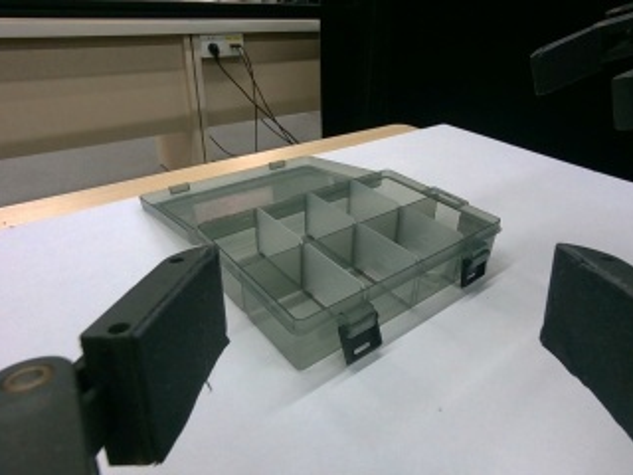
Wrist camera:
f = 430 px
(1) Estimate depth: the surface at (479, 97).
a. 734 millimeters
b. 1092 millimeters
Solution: b.
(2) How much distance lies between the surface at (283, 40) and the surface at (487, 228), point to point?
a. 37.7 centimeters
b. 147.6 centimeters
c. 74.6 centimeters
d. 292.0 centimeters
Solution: b.
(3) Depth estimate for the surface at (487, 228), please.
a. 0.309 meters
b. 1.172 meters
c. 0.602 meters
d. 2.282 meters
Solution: a.
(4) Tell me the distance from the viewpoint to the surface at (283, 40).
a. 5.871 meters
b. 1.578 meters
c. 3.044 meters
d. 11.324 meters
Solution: b.
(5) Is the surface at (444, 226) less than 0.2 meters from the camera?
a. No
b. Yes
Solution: a.
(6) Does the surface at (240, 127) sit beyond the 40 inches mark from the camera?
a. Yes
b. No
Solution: a.
